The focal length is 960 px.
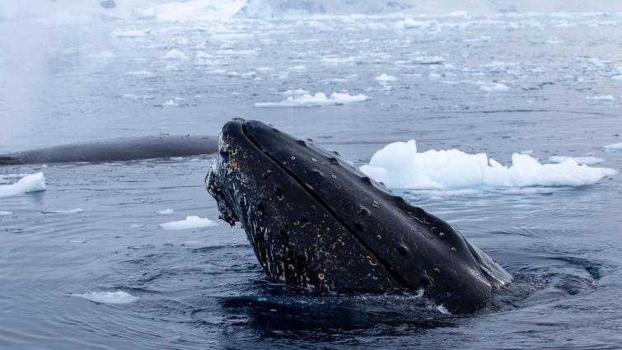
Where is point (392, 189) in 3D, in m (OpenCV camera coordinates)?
(0.90, 0.16, 10.64)

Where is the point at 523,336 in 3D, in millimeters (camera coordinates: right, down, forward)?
(1080, 821, 4894)

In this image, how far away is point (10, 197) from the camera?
1022 cm

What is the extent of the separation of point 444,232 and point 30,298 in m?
2.62

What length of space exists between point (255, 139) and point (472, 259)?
4.57 ft

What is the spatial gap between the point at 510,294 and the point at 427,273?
69 cm

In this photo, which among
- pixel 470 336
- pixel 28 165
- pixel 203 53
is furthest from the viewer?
pixel 203 53

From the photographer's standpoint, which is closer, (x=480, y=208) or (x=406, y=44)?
(x=480, y=208)

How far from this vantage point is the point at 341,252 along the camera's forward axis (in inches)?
202

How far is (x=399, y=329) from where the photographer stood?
16.4 ft

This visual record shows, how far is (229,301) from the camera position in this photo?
582 cm

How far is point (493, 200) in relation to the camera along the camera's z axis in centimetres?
966

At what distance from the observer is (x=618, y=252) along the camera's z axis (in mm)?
7252

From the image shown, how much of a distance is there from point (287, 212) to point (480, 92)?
17.6 meters

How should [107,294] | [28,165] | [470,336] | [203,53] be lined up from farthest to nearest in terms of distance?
[203,53] > [28,165] > [107,294] > [470,336]

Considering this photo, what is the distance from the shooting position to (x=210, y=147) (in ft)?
45.4

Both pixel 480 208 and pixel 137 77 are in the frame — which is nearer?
pixel 480 208

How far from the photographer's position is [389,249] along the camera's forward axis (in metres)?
5.06

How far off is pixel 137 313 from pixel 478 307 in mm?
1967

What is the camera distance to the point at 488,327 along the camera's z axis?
4979mm

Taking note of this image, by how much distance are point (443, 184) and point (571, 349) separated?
585 cm

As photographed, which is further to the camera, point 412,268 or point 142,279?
point 142,279

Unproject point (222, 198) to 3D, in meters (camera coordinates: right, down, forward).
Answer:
(-0.52, 0.14, 5.67)
